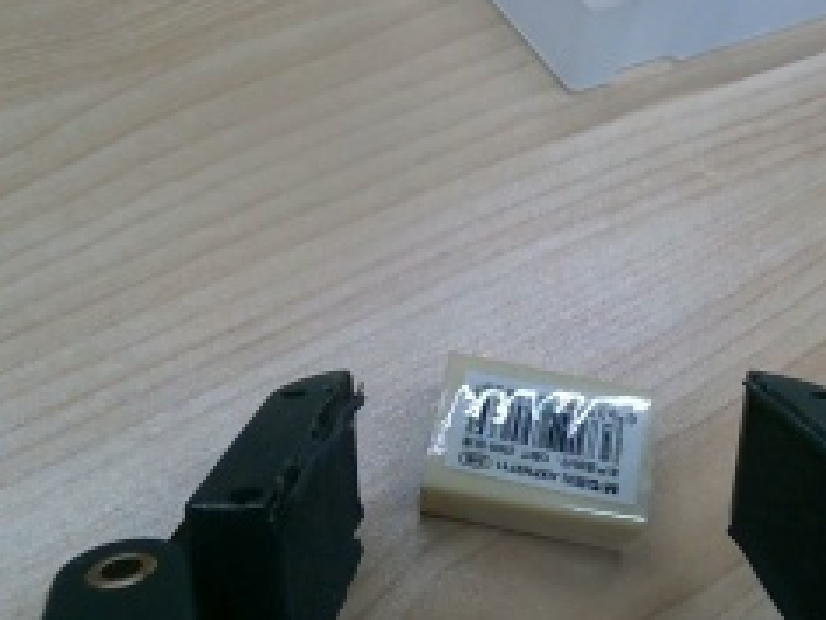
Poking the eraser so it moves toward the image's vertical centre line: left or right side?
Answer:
Right.
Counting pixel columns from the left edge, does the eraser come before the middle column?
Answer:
No.
